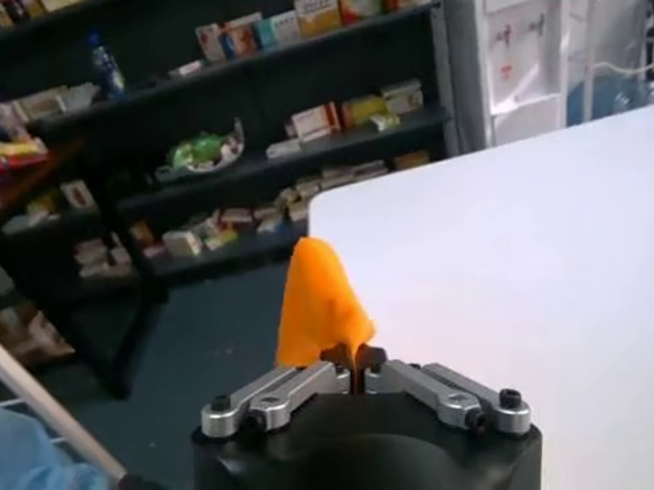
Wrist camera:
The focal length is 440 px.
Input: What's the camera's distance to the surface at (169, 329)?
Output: 1.83 metres
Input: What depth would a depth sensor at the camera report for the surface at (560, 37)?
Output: 1.40 metres
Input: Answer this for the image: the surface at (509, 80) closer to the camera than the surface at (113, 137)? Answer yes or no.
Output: Yes
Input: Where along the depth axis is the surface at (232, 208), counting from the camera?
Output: 2.11 metres
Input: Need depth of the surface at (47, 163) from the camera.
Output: 1.38 metres
